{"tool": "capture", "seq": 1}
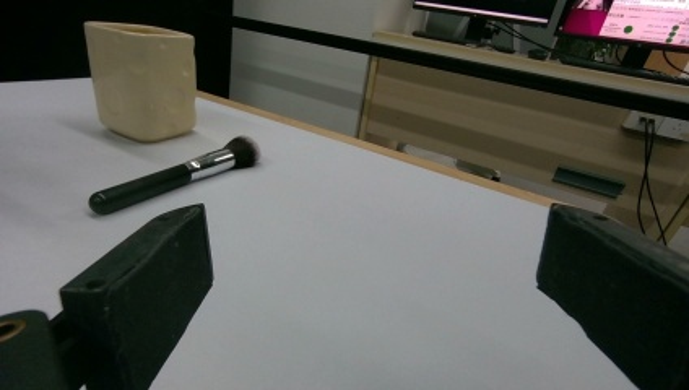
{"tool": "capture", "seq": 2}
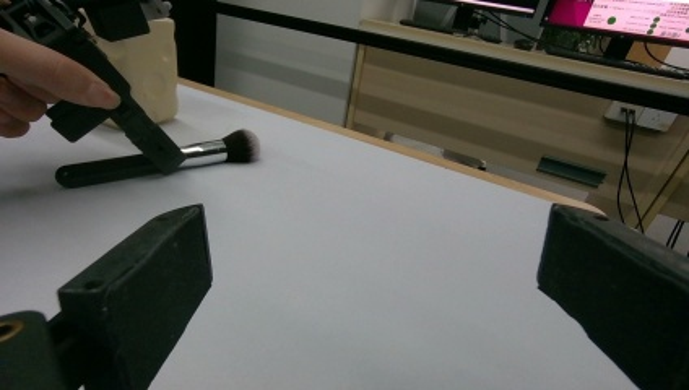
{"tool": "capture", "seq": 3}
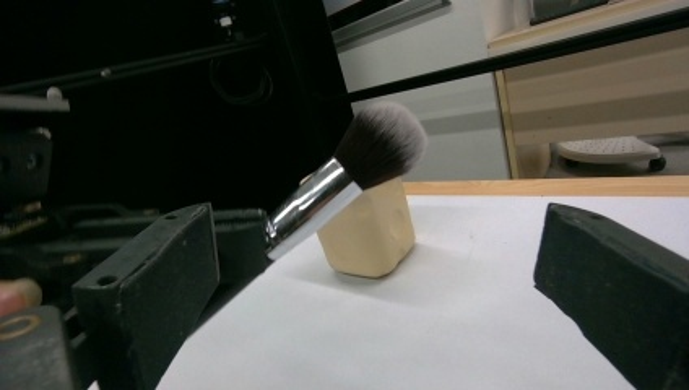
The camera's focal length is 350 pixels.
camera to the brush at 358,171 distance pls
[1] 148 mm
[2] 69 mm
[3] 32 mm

1

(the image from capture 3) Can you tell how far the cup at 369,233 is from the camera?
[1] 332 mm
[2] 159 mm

1

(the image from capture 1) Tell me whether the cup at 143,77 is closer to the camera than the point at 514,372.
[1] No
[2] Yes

1

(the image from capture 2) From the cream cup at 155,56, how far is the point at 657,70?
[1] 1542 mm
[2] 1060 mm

1

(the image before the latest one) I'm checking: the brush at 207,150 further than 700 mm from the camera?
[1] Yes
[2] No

2

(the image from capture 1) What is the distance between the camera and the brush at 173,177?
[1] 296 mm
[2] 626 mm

1

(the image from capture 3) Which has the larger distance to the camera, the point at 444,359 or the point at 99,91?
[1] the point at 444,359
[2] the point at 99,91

2

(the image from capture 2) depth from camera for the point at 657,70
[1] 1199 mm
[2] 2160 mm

1

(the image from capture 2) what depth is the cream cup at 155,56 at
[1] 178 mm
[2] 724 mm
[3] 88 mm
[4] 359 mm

4

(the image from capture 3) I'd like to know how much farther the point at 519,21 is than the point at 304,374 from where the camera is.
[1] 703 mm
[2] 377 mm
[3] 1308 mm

3

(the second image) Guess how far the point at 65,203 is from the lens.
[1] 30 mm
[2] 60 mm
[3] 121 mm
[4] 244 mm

4

